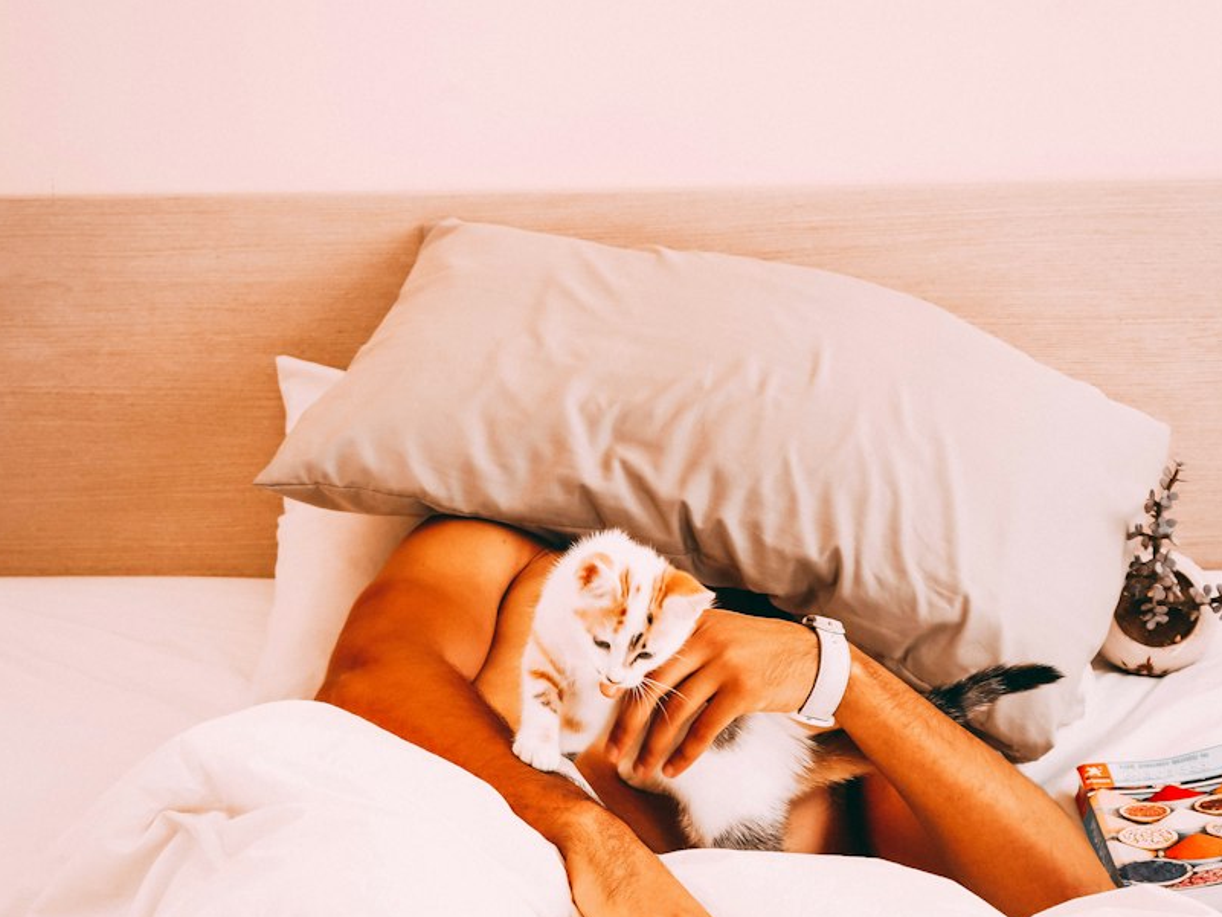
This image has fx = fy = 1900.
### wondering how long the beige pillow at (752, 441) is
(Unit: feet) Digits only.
2.4

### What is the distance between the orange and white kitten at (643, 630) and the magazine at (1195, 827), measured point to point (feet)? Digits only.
1.7

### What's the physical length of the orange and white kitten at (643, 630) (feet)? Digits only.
1.2

